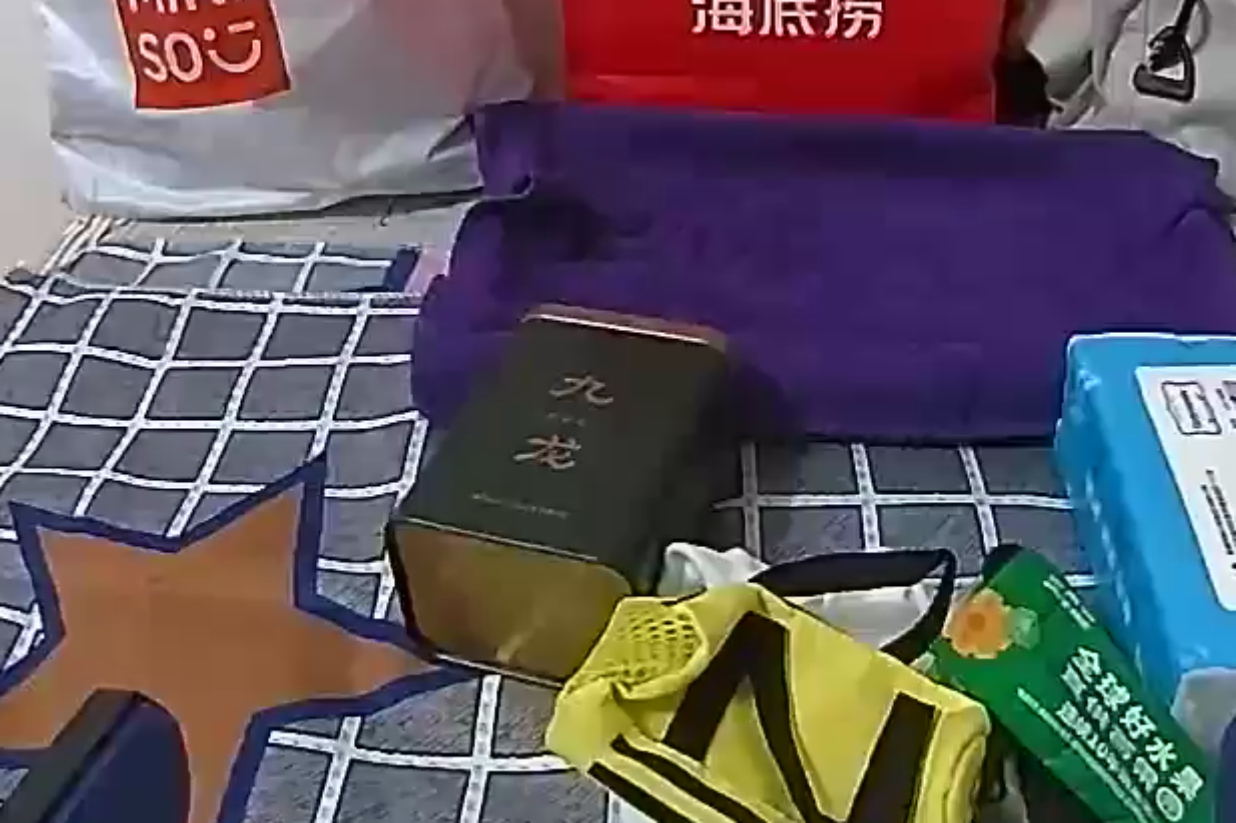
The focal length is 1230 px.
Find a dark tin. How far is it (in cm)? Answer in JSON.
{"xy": [567, 495], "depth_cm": 36.1}
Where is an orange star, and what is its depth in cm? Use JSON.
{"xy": [217, 635], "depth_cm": 38.6}
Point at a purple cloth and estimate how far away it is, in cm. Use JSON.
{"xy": [848, 275], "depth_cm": 56.3}
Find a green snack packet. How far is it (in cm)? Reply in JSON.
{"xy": [1098, 725], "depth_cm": 32.0}
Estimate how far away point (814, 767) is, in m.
0.29
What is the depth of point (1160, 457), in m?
0.39
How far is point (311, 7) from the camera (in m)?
0.51
